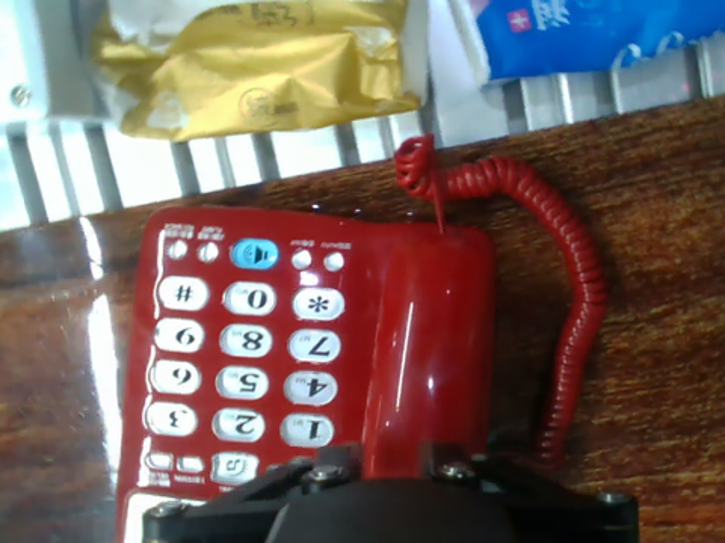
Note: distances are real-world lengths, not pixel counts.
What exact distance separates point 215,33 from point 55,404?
21.4cm

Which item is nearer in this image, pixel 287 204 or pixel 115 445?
pixel 287 204

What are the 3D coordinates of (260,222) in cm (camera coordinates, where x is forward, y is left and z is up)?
(31.2, 4.6, 2.2)

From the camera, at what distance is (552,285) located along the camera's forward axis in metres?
0.319

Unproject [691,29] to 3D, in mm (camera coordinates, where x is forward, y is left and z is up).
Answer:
(260, -129, 95)

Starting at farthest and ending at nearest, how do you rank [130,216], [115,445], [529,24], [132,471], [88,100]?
1. [115,445]
2. [130,216]
3. [132,471]
4. [88,100]
5. [529,24]

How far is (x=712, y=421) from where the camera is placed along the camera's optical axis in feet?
1.048

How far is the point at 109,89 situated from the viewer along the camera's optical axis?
0.295m

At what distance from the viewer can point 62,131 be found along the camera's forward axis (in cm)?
34.3

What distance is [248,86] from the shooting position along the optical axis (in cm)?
29.2

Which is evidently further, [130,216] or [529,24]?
[130,216]

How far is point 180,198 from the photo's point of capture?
0.340 meters

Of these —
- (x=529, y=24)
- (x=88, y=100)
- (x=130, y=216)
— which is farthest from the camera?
(x=130, y=216)

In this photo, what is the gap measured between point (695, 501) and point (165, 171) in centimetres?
30.5

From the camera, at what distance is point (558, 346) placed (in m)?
0.317

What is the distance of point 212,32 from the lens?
277mm

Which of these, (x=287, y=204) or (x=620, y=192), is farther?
(x=287, y=204)

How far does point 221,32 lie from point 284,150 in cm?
6.7

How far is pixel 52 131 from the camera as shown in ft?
1.128

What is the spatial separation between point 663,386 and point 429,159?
15.7 centimetres

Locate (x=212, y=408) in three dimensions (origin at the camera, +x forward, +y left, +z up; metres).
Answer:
(0.309, 0.066, -0.061)

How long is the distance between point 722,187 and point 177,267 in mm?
248

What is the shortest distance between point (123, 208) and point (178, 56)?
91 mm
